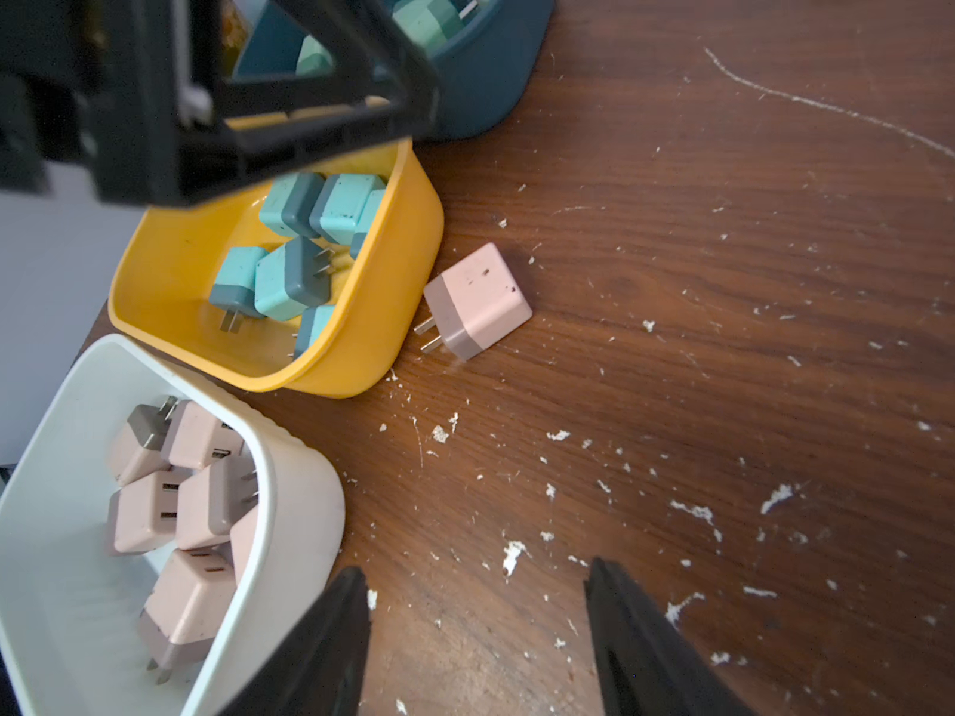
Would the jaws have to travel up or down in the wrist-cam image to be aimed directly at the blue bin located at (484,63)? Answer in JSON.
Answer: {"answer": "up"}
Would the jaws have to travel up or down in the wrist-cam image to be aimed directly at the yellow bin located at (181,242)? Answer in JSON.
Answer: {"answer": "up"}
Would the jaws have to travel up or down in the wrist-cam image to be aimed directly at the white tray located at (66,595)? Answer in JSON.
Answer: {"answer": "down"}
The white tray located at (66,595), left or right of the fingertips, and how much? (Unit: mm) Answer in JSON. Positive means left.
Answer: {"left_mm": 261}
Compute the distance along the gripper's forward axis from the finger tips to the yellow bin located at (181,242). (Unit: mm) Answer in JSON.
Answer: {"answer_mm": 278}
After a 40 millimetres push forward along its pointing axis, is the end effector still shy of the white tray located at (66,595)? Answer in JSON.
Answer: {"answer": true}
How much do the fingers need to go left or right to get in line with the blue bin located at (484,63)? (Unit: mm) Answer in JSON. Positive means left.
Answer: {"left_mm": -10}
